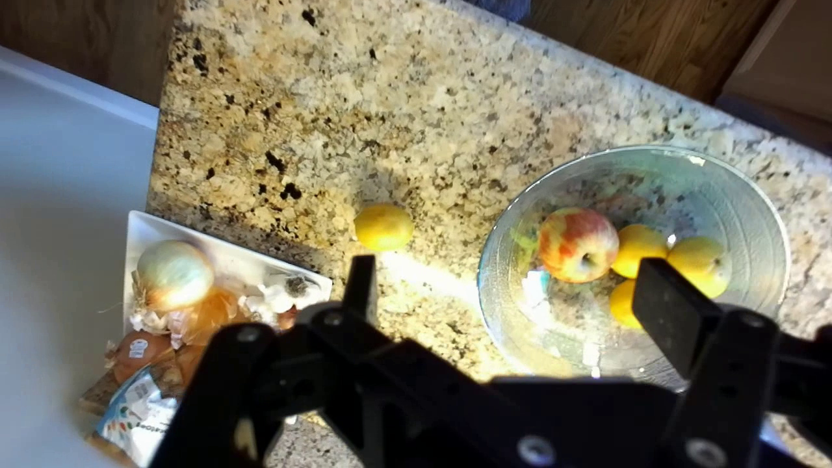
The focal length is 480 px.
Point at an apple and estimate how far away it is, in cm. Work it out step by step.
Location: (579, 236)
Edge pixels: (538, 245), (618, 245)
Span in the image = 618 − 538 = 80 px
True span ≈ 8.1 cm
Depth = focal length × true span ÷ span in the image = 480 × 8.1 ÷ 80 = 48.6 cm
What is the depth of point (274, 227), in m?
0.623
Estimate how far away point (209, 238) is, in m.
0.620
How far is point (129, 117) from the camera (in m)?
1.476
